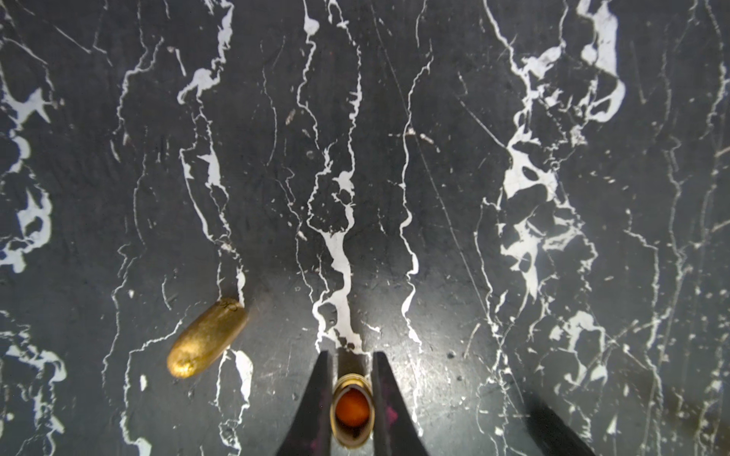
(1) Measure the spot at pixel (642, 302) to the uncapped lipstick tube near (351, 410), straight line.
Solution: 16.3 cm
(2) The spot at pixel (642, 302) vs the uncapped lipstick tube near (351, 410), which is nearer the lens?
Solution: the uncapped lipstick tube near (351, 410)
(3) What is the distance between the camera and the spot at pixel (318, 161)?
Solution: 12.6 cm
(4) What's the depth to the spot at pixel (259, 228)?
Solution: 12.9 cm
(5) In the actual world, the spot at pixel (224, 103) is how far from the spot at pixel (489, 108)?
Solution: 12.8 cm
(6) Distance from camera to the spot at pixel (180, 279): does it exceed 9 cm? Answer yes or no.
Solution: yes
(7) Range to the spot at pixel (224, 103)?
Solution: 12.2 cm
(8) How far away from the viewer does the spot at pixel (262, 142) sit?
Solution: 12.4 cm
